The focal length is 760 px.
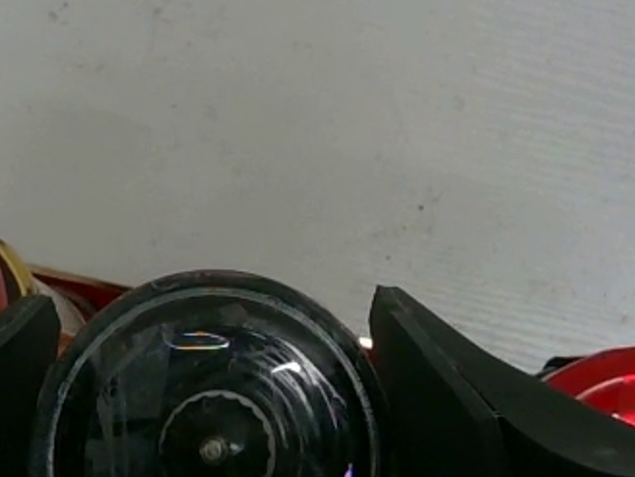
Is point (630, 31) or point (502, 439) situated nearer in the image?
point (502, 439)

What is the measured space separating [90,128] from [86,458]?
0.196 m

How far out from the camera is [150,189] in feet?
0.954

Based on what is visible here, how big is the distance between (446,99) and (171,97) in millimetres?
109

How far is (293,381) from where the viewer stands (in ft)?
0.428

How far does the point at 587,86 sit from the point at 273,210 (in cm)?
13.2

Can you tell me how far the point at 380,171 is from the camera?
0.295m

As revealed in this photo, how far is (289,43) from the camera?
308 millimetres

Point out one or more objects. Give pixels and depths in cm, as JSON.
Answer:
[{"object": "black-capped bottle", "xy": [213, 460], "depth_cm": 12.6}]

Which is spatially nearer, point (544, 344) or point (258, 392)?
point (258, 392)

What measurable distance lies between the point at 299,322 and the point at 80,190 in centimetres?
18.2

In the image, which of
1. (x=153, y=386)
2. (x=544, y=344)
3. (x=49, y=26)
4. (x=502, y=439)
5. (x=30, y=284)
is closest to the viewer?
(x=502, y=439)

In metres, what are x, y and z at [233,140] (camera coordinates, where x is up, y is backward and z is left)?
(0.038, -0.296, 0.033)

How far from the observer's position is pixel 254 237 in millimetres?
286

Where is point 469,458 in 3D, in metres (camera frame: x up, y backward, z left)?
(-0.025, -0.090, -0.017)

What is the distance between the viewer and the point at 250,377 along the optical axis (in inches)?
5.11

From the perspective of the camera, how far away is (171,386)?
129mm

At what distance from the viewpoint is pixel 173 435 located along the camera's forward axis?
126mm
